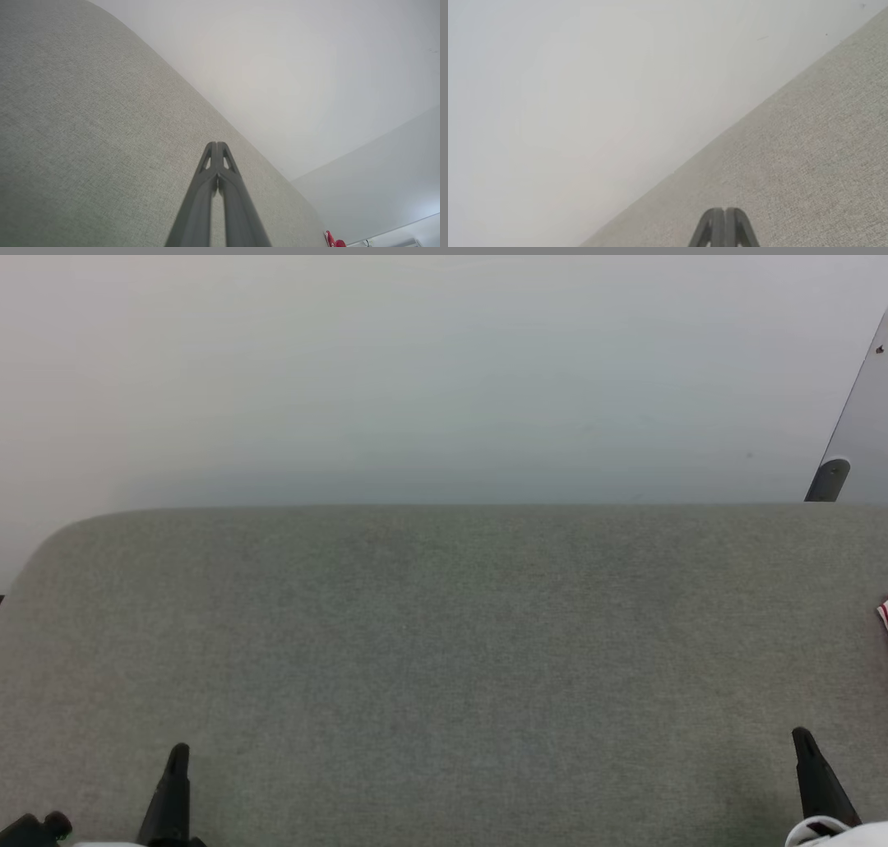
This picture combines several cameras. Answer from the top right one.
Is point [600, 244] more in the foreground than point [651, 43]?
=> Yep
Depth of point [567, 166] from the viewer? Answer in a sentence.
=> Point [567, 166] sits about 24.0 inches away.
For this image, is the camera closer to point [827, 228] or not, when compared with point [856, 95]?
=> Yep
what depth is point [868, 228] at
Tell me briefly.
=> Estimated at 7.5 inches.
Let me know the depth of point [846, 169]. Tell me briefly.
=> Maybe 9.2 inches.
